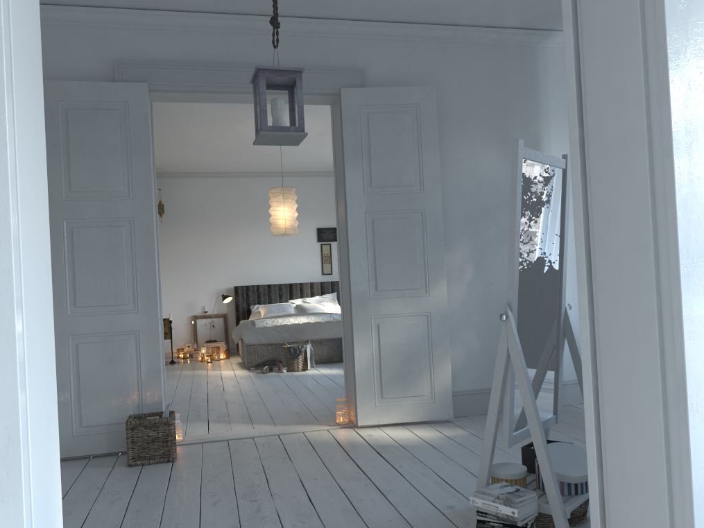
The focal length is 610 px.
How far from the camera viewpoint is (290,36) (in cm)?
427

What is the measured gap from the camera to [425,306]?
14.0 feet

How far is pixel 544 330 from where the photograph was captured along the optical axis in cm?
249

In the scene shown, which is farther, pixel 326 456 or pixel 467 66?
pixel 467 66

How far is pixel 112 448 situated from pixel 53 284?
1080mm

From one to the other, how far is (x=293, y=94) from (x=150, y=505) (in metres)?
2.06

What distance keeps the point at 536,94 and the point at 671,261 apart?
3683 mm

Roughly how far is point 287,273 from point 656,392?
28.2 feet

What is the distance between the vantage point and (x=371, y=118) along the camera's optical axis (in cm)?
428

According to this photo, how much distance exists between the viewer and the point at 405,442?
379 centimetres

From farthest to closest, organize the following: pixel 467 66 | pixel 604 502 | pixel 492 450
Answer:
1. pixel 467 66
2. pixel 492 450
3. pixel 604 502

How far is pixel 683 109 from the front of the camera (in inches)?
51.5

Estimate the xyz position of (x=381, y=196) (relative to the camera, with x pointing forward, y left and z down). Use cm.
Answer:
(426, -20, -47)

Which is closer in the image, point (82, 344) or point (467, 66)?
point (82, 344)

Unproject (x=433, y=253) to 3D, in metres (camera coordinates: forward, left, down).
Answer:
(4.28, -0.57, -0.07)

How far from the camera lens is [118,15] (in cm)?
393

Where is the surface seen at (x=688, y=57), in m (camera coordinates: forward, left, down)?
(1.31, -0.71, -0.44)

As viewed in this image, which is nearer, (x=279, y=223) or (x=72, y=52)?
(x=72, y=52)

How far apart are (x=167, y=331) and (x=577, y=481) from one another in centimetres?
759

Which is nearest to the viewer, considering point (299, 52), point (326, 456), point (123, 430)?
point (326, 456)

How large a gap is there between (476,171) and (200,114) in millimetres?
3210

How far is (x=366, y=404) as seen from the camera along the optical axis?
13.8 ft

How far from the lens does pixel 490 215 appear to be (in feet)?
15.0
